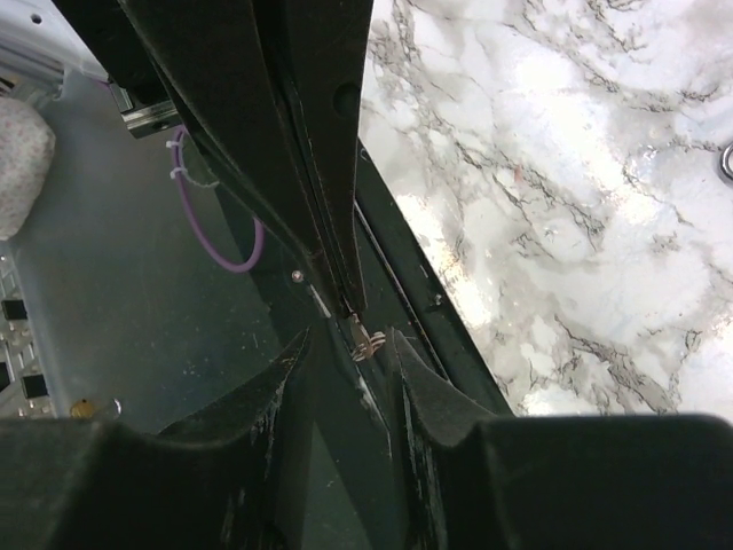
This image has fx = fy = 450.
The direct distance between the surface at (x=263, y=165) and the surface at (x=684, y=48) works out to 30.7 centimeters.
The photo places the surface at (x=329, y=275) at a depth of 14.7 centimeters.
The surface at (x=263, y=165) appears at a camera distance of 11.5 centimeters.
The surface at (x=684, y=48) appears at a camera distance of 28.3 centimeters.
